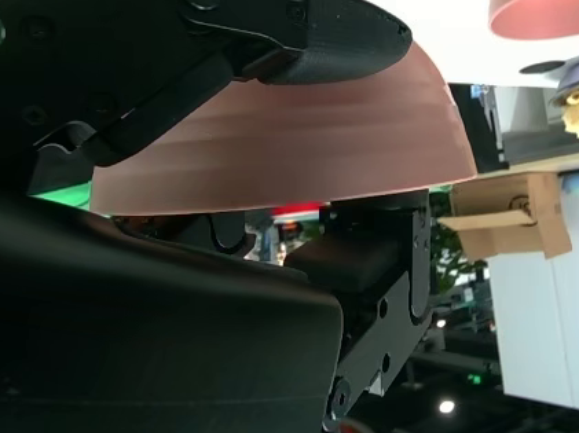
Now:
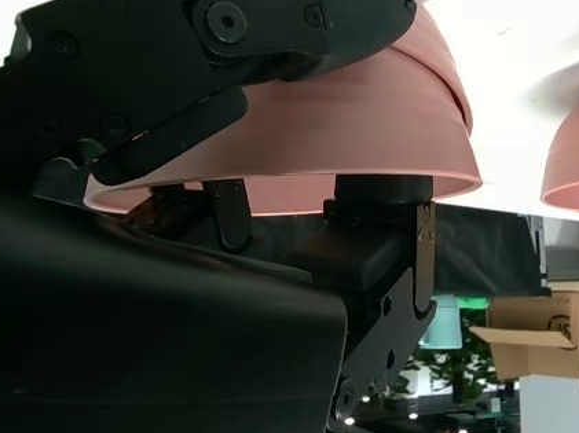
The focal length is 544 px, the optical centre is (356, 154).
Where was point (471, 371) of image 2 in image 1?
[443, 265]
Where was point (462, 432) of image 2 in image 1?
[441, 322]
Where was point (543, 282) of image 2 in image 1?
[501, 157]
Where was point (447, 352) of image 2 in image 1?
hidden
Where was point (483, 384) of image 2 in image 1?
[455, 275]
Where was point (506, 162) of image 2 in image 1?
[454, 21]
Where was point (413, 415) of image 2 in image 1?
hidden
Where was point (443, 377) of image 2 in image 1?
hidden
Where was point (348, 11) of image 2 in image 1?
on the gripper
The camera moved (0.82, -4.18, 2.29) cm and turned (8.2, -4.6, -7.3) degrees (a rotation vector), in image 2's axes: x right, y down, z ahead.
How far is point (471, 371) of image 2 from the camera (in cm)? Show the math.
Same point in image 1: (443, 265)
Lens distortion: small
Without the rotation = (443, 265) rotated by (-8.2, 4.6, 7.3) degrees = (472, 365)
Shift in y = 365 - 371 = -6 px, too small to triangulate
Depth by eye: about 366.3 cm
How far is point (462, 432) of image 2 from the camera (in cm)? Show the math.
Same point in image 1: (441, 322)
Lens distortion: small
Without the rotation = (441, 322) rotated by (-8.2, 4.6, 7.3) degrees = (464, 428)
Shift in y = 428 - 432 = -4 px, too small to triangulate
Depth by eye: about 509.7 cm
